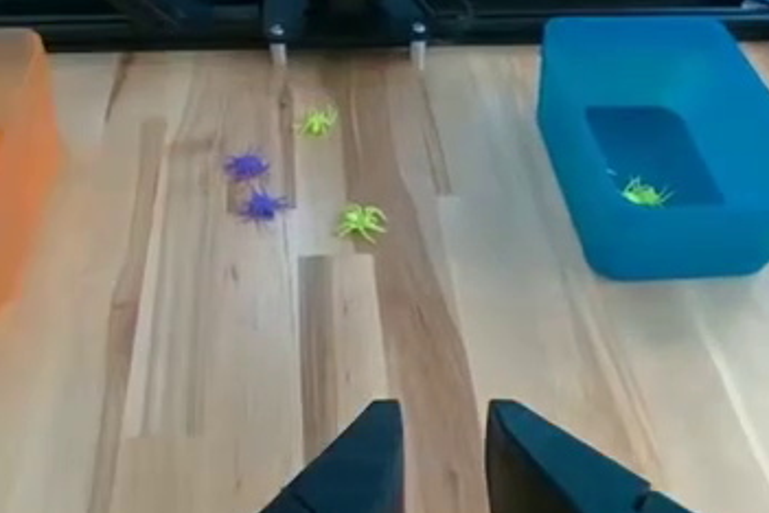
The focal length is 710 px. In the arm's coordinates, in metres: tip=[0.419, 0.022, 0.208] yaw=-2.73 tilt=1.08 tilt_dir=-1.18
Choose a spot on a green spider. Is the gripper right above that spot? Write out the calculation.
Green spider: at (364, 218)
Spot straight below the gripper: below the picture
Gap right in the picture ≈ -0.019 m
Gap up in the picture ≈ 0.276 m
Picture right, in the arm's axes = (cos(yaw), sin(yaw)) = (cos(-2.73), sin(-2.73)) = (-0.916, -0.400)
Picture up, in the arm's axes = (-sin(yaw), cos(yaw)) = (0.400, -0.916)
Move = gap right × picture right + gap up × picture up = -0.019 × (-0.916, -0.400) + 0.276 × (0.400, -0.916) = (0.128, -0.245) m
Goal = tip + move = (0.419, 0.022) + (0.128, -0.245) = (0.547, -0.223) m
Length of the move = √(0.128² + (-0.245)²) = 0.276 m
Lined up (within 0.02 m)? 0.276 ≥ 0.02, so no
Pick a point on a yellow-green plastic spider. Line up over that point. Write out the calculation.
Yellow-green plastic spider: at (316, 123)
Spot straight below the gripper: below the picture
Gap right in the picture ≈ -0.056 m
Gap up in the picture ≈ 0.369 m
Picture right, in the arm's axes = (cos(yaw), sin(yaw)) = (cos(-2.73), sin(-2.73)) = (-0.916, -0.400)
Picture up, in the arm's axes = (-sin(yaw), cos(yaw)) = (0.400, -0.916)
Move = gap right × picture right + gap up × picture up = -0.056 × (-0.916, -0.400) + 0.369 × (0.400, -0.916) = (0.199, -0.316) m
Goal = tip + move = (0.419, 0.022) + (0.199, -0.316) = (0.618, -0.294) m
Length of the move = √(0.199² + (-0.316)²) = 0.373 m
Lined up before moving (within 0.02 m)? 0.373 ≥ 0.02, so no
